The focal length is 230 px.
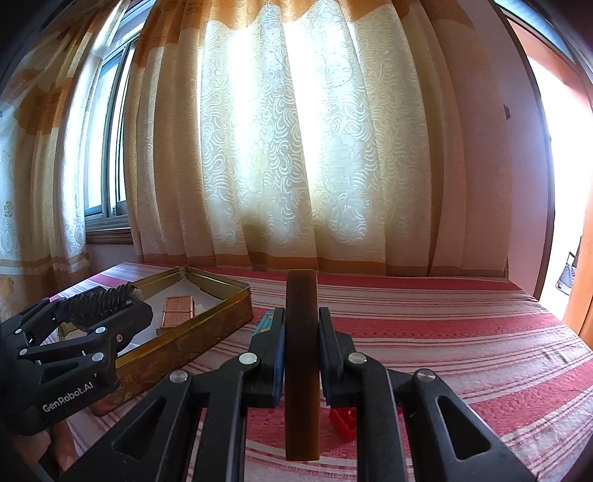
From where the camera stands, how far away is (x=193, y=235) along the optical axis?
21.04 inches

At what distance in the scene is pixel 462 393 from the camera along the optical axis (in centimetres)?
15.8

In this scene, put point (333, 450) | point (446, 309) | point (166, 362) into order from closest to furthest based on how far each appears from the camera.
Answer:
point (333, 450), point (166, 362), point (446, 309)

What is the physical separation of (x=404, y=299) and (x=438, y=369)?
0.606 feet

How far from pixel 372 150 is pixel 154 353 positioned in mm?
478

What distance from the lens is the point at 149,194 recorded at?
1.673 ft

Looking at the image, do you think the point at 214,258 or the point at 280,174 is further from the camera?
the point at 214,258

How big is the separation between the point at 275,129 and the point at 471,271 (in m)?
0.558

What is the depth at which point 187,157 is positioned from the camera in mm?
459

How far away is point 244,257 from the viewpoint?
533 millimetres

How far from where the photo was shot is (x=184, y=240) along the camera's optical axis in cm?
54.2

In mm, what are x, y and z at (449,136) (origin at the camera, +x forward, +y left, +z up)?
(345, -308, 244)

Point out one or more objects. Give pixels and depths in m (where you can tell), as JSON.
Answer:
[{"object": "pink wall", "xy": [529, 179]}, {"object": "red-and-white striped bed cover", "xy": [463, 333], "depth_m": 0.256}, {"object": "brown comb", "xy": [302, 363], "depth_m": 0.091}]

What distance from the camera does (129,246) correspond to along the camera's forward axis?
0.653m

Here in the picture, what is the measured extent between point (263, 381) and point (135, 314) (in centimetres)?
11.0

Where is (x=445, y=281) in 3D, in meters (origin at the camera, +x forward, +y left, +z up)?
(0.432, -0.326, -0.058)

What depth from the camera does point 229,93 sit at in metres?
0.437

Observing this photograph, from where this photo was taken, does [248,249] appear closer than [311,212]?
No
